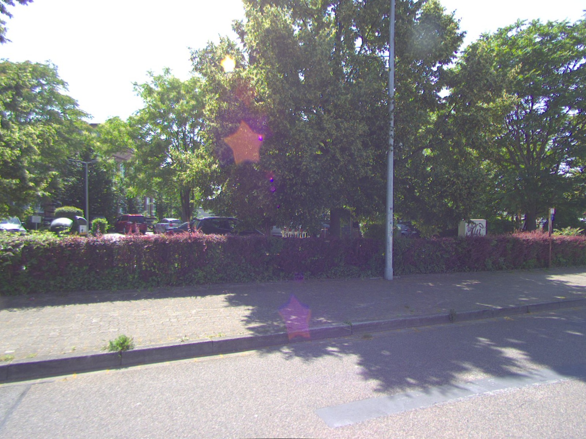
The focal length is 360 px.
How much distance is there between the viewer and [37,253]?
240 inches

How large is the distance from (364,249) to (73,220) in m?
24.2

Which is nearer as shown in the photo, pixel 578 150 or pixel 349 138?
pixel 349 138

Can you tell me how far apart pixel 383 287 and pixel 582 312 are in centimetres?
349

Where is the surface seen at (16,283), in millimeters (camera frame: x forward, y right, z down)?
(5970, -4679, 1045)

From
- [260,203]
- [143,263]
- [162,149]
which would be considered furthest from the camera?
[162,149]

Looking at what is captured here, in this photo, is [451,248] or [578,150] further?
[578,150]

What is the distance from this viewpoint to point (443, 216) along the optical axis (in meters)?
11.6

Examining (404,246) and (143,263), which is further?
(404,246)

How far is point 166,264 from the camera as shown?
7043 millimetres

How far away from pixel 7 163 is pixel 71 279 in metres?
3.95

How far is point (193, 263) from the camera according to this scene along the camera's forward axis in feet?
24.0

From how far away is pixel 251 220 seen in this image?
36.1ft

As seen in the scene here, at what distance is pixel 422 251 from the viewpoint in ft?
33.1

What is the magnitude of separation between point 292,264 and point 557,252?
10713 millimetres

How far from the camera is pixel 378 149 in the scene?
30.6 ft

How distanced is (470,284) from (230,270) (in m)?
5.73

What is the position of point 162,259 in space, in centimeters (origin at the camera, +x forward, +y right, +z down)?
(702, -258, 75)

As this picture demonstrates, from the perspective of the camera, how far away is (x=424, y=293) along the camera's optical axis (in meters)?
7.30

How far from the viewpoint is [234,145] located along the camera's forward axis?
28.5 ft

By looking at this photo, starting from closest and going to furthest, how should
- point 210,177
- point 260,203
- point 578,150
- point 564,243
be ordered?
point 260,203 < point 210,177 < point 564,243 < point 578,150

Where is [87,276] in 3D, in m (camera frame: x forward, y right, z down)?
(6.46, -3.74, 1.00)

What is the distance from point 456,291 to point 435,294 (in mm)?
734
